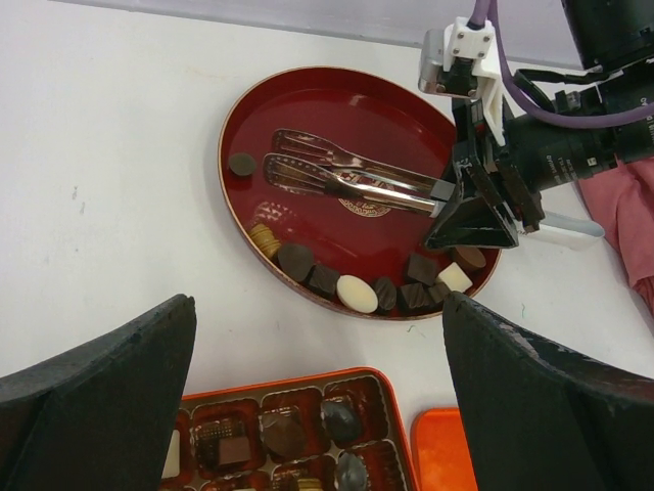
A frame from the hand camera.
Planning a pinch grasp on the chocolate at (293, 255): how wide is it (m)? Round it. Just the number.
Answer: 0.03
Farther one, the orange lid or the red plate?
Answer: red plate
